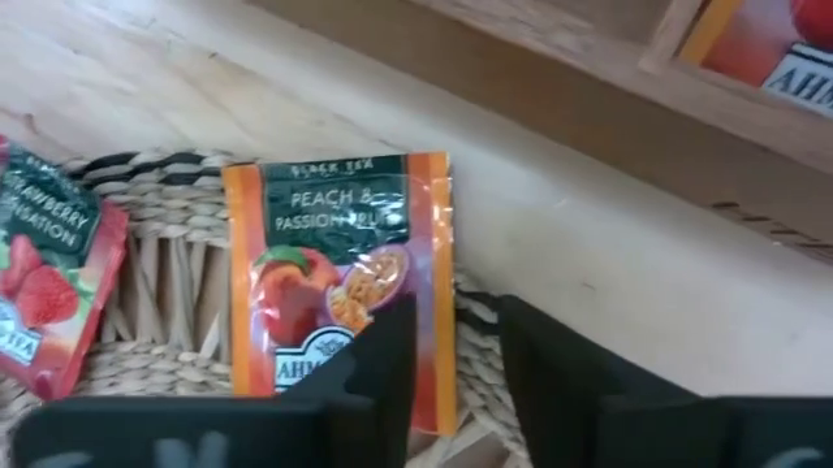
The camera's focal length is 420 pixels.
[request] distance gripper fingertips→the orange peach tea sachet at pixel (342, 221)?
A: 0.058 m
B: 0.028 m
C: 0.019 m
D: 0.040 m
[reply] D
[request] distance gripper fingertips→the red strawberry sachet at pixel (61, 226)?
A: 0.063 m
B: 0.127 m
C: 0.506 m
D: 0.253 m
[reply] B
